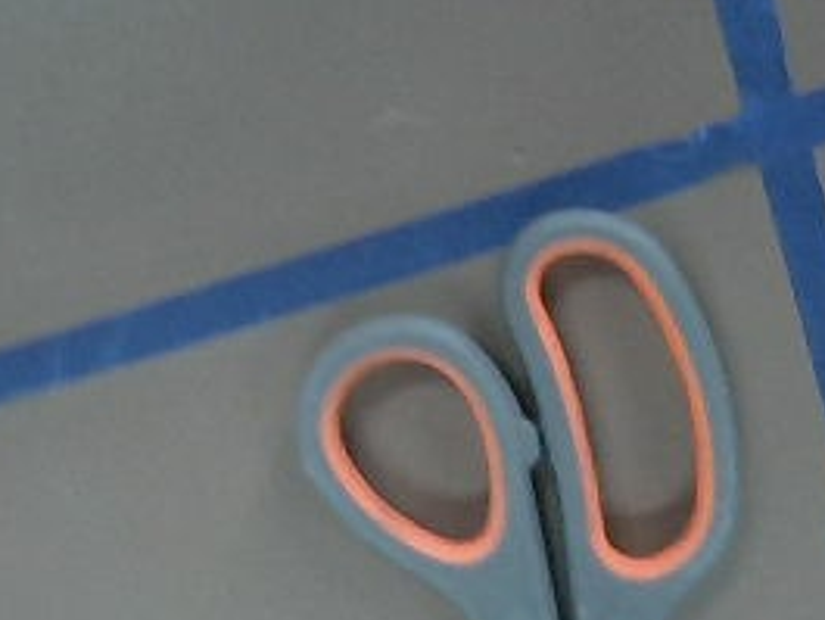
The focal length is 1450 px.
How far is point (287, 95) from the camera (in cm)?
26.5
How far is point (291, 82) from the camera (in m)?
0.264
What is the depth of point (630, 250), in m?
0.261
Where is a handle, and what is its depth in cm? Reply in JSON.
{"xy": [624, 596], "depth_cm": 26.7}
